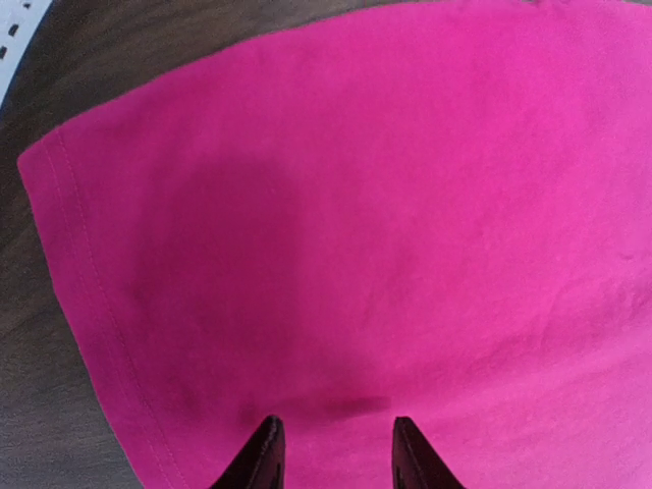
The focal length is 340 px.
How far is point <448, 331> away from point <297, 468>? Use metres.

The distance from point <448, 331> to point <297, 468> is 0.073 m.

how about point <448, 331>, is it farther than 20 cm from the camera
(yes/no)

No.

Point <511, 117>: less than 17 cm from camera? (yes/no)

Yes.

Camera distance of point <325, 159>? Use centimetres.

Point <325, 159> appears at a camera distance of 9.3 cm.

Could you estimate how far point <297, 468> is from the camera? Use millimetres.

The distance from the camera to point <297, 468> is 109 mm.

